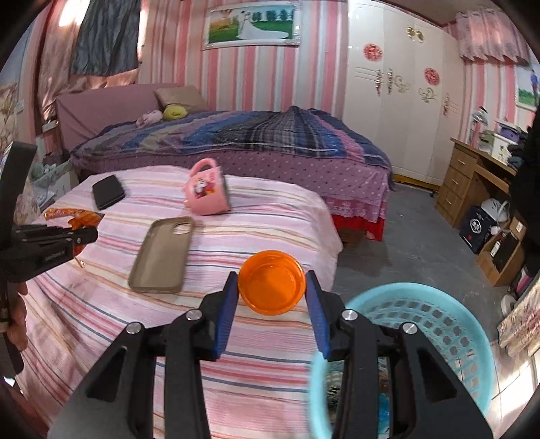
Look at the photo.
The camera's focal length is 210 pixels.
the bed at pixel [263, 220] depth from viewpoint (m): 0.3
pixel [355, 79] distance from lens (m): 1.6
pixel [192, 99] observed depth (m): 2.3
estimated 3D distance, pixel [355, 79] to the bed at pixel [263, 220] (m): 2.1
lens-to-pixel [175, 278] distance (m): 0.2
